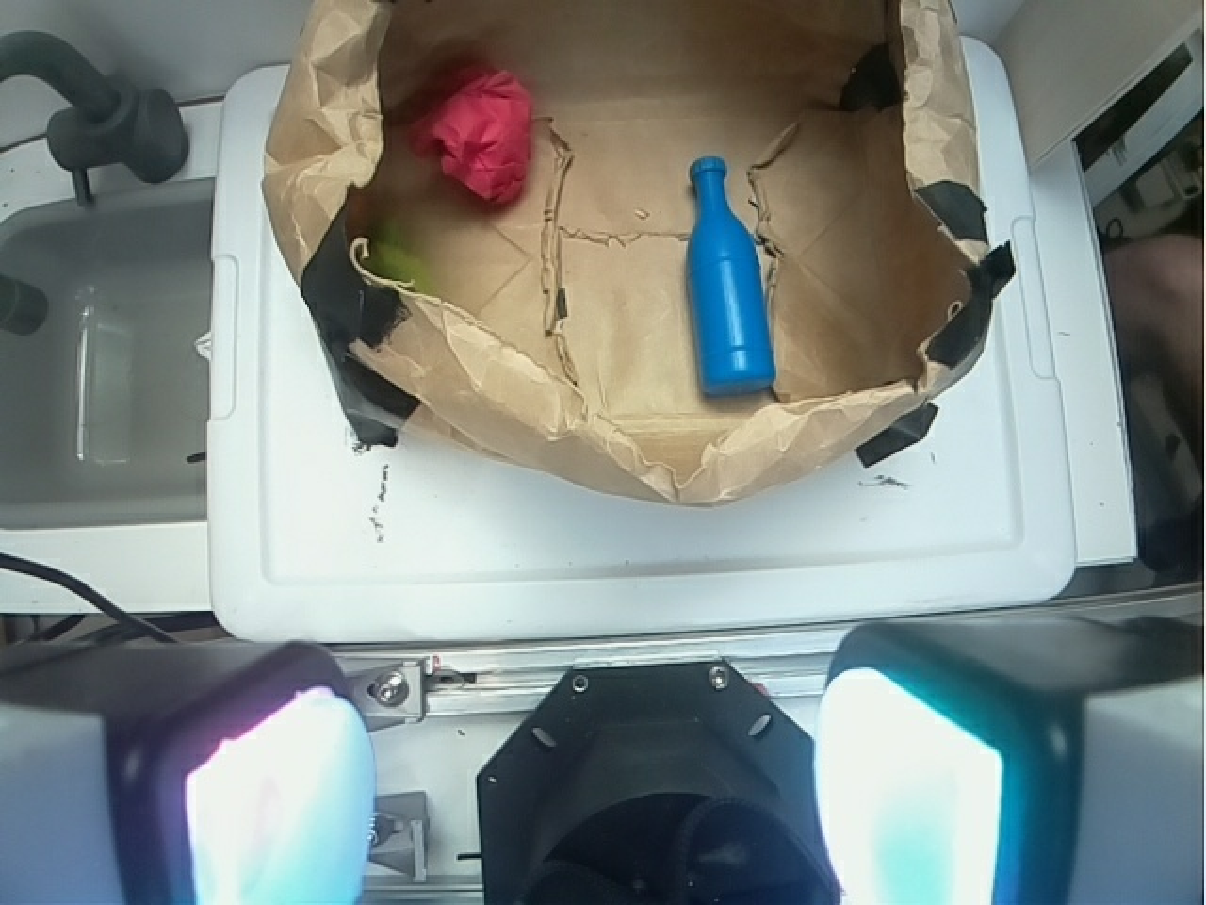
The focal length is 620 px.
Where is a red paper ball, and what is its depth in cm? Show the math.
Position in the image: (473, 129)
Opposite edges: (449, 179), (525, 88)
Apparent size = sqrt((525 - 449)^2 + (179 - 88)^2) = 119 px
Physical size: about 5.2 cm
Depth = focal length * physical size / apparent size = 620 * 5.2 / 119 = 27.1 cm
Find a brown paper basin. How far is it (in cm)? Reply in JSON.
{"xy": [624, 444], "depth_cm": 16.3}
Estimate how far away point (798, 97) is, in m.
0.30
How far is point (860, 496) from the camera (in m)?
0.29
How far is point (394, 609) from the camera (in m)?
0.29
